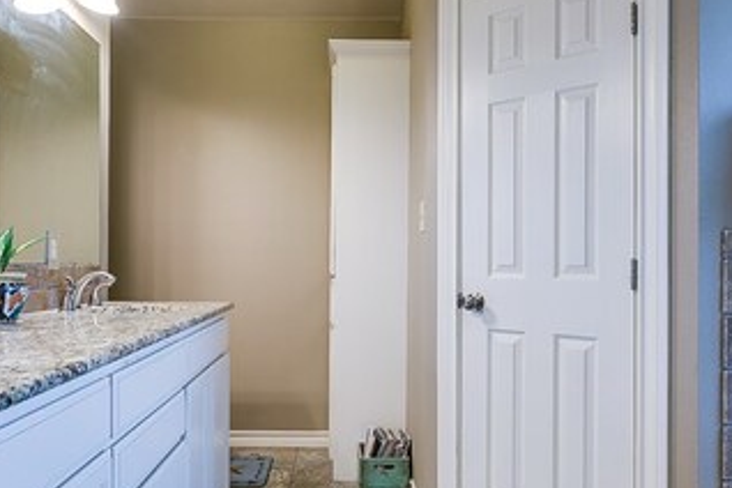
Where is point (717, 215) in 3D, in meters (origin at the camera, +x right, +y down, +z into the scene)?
(0.91, -0.07, 1.66)

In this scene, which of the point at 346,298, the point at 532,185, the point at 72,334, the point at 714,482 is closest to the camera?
the point at 72,334

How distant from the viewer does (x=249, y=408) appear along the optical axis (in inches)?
134

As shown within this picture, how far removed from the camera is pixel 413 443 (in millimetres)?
2554

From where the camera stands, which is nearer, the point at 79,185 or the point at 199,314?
the point at 199,314

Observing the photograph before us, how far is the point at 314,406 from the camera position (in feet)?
11.2

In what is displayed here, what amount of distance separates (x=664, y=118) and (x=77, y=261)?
201cm

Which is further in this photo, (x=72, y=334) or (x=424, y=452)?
(x=424, y=452)

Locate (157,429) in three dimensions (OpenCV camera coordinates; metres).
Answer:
(-0.50, 0.44, 1.46)

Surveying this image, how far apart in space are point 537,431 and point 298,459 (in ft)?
5.22

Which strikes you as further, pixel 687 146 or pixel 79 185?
pixel 79 185

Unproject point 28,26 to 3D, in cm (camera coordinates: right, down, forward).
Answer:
(-105, -68, 191)

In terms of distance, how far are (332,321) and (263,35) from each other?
1.68 m

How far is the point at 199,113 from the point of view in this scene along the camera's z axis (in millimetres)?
3413

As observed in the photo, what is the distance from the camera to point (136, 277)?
336 cm

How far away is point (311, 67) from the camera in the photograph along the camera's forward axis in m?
3.45

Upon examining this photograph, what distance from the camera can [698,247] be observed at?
1.66 m

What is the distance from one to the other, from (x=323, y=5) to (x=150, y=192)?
4.53ft

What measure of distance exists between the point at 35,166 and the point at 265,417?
1.95 meters

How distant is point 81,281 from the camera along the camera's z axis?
2121 millimetres

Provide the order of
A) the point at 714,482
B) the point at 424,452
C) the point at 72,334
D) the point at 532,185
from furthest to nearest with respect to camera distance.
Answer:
the point at 424,452
the point at 532,185
the point at 714,482
the point at 72,334

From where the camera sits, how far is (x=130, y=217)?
3363 mm

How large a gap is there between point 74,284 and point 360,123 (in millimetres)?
1383
